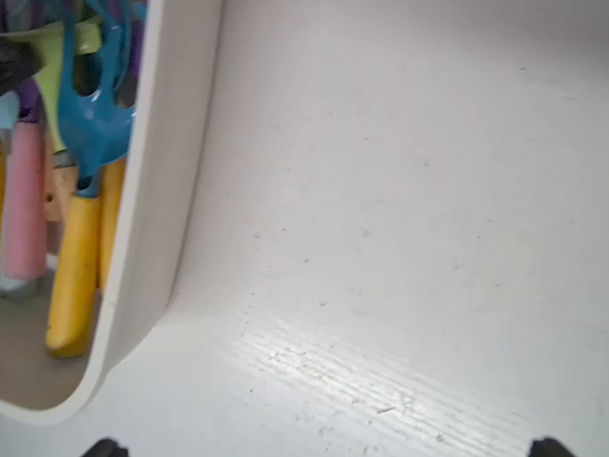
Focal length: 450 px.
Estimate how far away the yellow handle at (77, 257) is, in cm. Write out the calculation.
Real span: about 9.4 cm
Opposite edges: (66, 357), (85, 198)
Apparent span = sqrt((85 - 66)^2 + (357 - 198)^2) = 160 px
Depth = focal length * real span / apparent span = 450 * 9.4 / 160 = 26.4 cm
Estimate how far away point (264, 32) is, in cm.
27.0
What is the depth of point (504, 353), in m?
0.235
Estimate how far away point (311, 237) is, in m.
0.269
